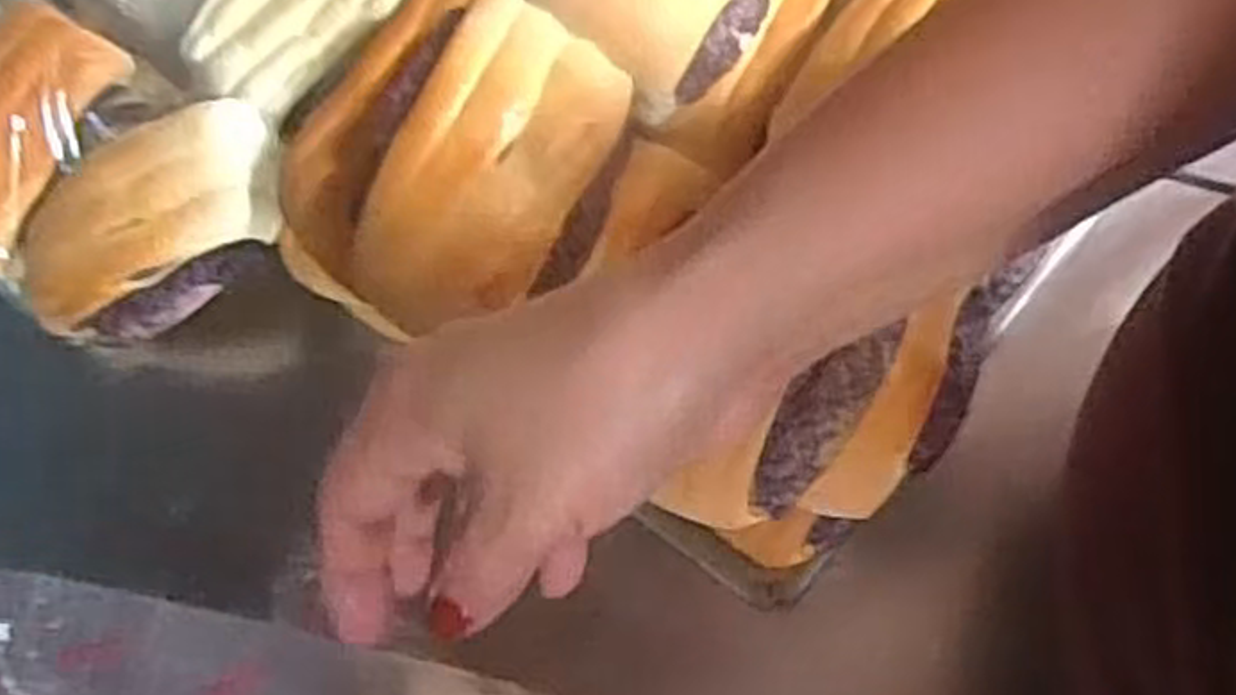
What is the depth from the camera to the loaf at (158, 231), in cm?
46.6
